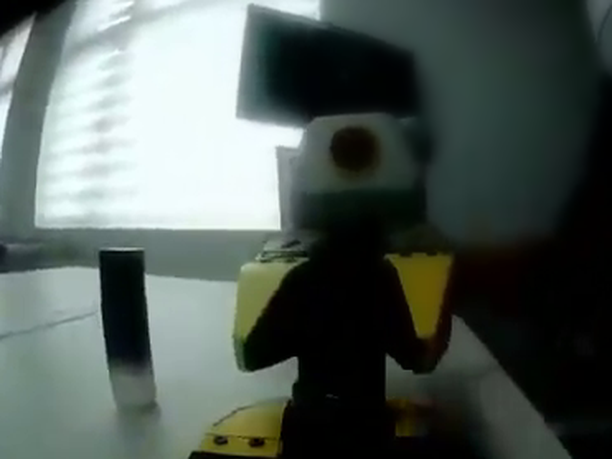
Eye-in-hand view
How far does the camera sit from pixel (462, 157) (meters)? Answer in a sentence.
The estimated depth of pixel (462, 157) from the camera is 1.154m.
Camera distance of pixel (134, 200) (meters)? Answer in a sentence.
In camera coordinates, pixel (134, 200) has a depth of 1.527m.
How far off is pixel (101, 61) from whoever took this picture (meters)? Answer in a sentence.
Pixel (101, 61) has a depth from the camera of 1.631m.
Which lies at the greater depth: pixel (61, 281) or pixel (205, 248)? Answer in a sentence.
Depth comparison of pixel (61, 281) and pixel (205, 248): the farther is pixel (205, 248).
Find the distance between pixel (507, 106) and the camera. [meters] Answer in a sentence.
From the viewpoint of this photo, pixel (507, 106) is 1.105m away.
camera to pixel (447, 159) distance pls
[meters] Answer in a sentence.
The depth of pixel (447, 159) is 1.169m.
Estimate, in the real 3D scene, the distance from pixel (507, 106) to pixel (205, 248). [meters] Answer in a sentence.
Taking depth into account, pixel (507, 106) and pixel (205, 248) are 1.330m apart.
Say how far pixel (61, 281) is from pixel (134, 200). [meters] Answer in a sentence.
The distance of pixel (61, 281) from pixel (134, 200) is about 0.871m.
